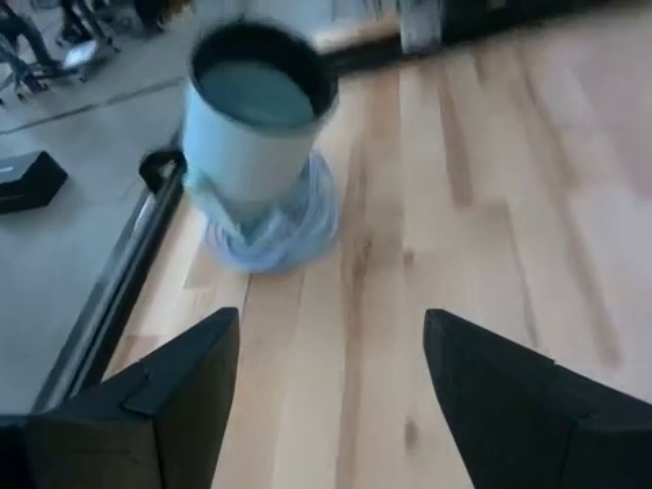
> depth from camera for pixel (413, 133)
48.9 cm.
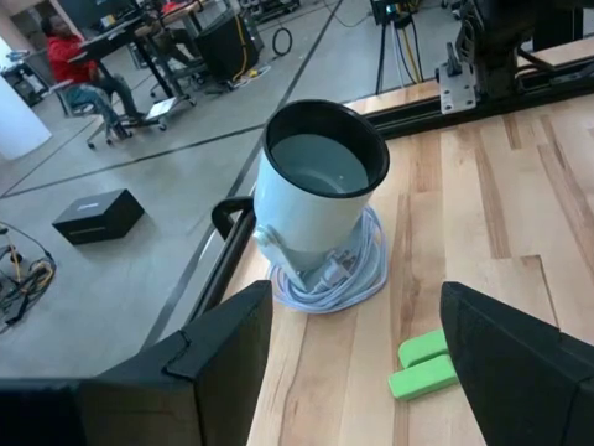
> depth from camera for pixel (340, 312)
41.7 cm.
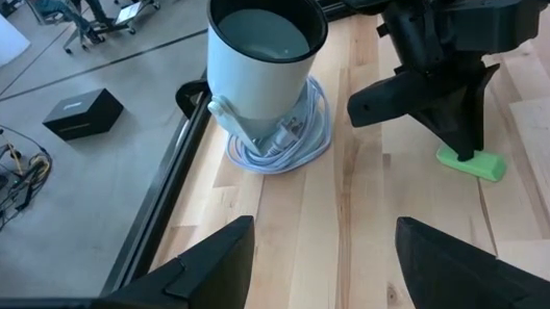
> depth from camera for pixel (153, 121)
253.0 cm.
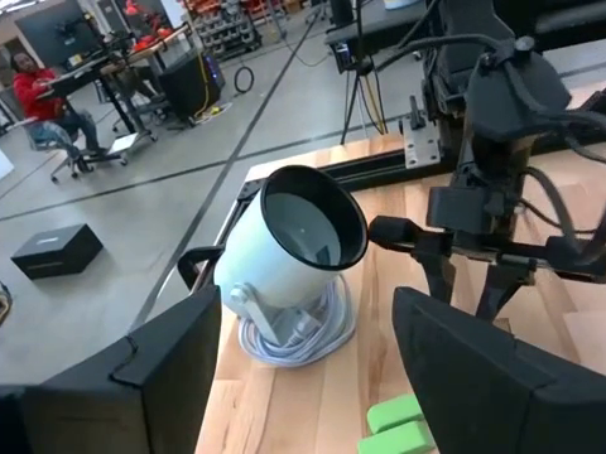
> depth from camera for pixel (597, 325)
37.3 cm.
